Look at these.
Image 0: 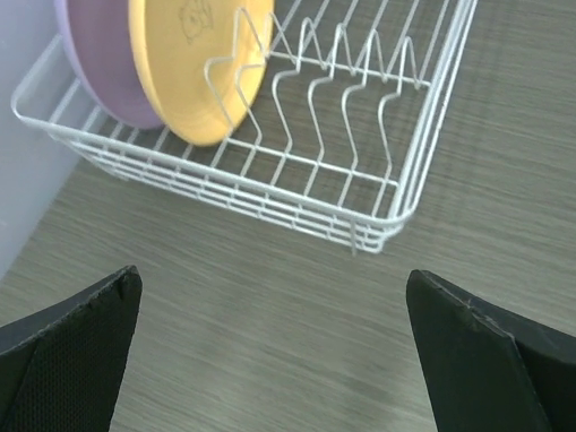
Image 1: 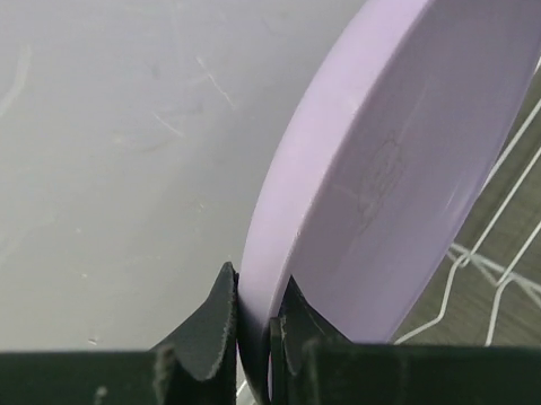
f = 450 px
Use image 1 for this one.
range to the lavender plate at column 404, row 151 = 7.8 in.
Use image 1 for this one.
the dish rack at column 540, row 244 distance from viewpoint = 12.5 in.
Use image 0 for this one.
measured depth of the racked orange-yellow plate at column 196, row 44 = 14.2 in.
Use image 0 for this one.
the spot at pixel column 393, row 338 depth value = 13.4 in.
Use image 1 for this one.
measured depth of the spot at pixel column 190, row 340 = 3.3 in.
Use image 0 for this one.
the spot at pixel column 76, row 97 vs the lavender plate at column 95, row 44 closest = The lavender plate at column 95, row 44.
